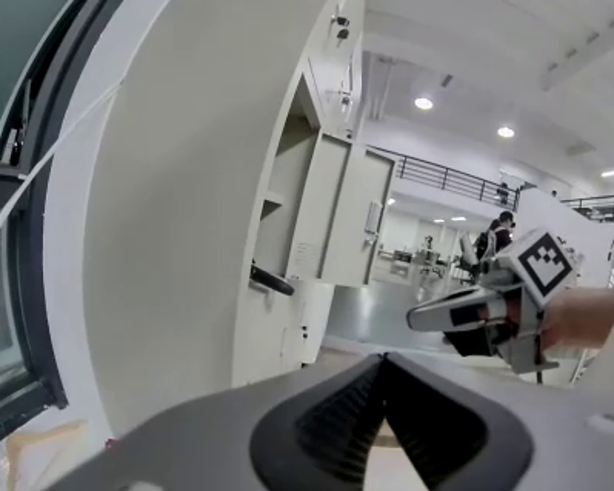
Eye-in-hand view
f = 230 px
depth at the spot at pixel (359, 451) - 8.1 cm
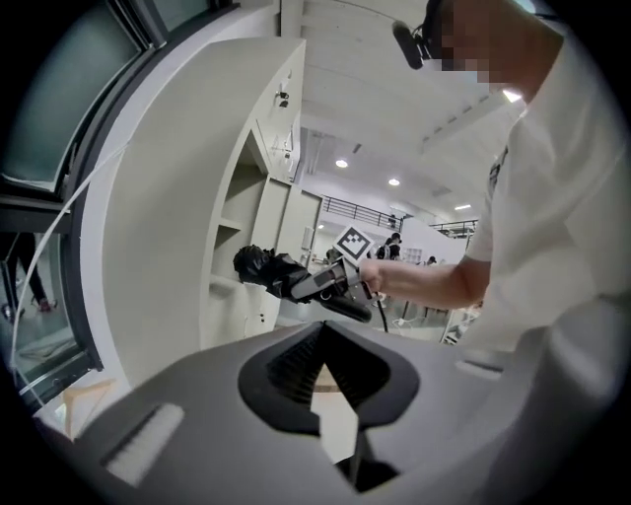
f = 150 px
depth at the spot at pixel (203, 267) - 24.0 cm
